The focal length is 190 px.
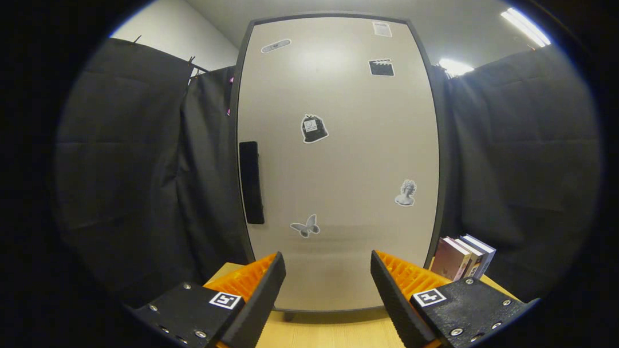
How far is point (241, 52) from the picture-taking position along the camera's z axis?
0.942 ft

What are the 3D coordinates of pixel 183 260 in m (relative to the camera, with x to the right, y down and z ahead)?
(-0.737, 0.551, 0.779)

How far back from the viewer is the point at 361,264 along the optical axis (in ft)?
0.989

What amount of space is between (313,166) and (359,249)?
18.5 centimetres

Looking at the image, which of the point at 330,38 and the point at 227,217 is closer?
the point at 330,38

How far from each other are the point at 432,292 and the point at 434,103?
1.079 ft

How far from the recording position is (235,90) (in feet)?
0.963

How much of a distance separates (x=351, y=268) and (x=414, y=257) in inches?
5.03

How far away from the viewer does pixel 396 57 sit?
252 millimetres

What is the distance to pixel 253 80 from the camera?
0.947 ft

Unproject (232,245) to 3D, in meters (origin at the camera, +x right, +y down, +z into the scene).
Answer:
(-0.431, 0.446, 0.904)

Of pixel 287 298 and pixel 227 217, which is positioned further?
pixel 227 217

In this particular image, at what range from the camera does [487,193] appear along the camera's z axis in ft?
2.163

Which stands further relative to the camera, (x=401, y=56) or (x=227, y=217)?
(x=227, y=217)

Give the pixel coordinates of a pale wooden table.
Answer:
(325,339)

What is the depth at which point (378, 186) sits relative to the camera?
0.932 ft

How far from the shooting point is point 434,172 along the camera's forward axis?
0.269 m

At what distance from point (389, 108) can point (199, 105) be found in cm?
114.7
